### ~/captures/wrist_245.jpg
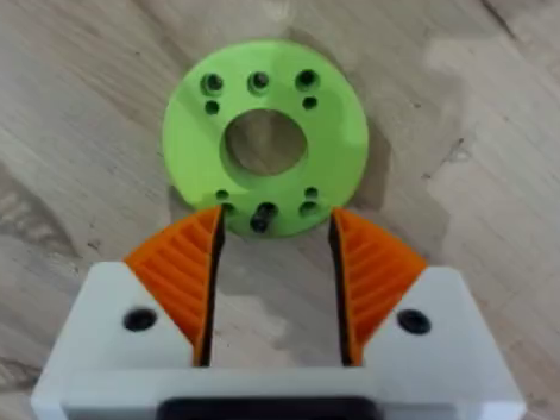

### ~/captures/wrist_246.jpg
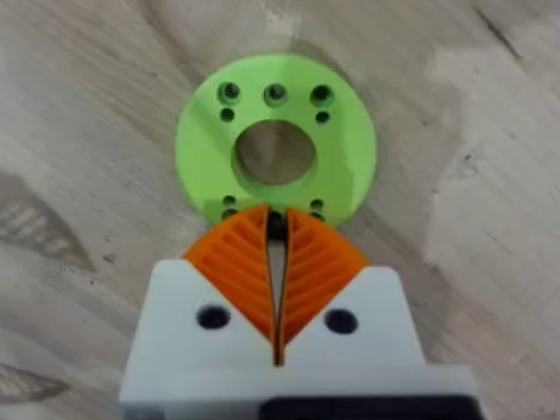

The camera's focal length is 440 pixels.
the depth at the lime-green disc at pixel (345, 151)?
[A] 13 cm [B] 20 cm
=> B
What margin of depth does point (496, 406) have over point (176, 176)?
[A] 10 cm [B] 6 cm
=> B
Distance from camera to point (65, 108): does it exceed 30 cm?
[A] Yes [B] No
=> B
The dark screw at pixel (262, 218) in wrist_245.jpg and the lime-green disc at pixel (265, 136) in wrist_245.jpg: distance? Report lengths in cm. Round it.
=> 4 cm
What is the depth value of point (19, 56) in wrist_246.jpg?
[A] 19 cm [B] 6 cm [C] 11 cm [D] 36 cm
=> A
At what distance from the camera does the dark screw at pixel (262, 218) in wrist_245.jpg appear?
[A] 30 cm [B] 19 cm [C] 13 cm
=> B
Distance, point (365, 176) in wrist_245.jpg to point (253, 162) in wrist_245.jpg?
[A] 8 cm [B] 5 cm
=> B
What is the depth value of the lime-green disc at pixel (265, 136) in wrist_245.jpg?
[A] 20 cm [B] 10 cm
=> A
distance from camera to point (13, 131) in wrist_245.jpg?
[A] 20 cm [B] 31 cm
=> A
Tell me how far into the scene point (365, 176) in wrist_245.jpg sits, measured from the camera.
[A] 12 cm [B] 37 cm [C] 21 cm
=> C
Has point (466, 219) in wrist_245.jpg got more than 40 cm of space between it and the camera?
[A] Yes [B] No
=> B
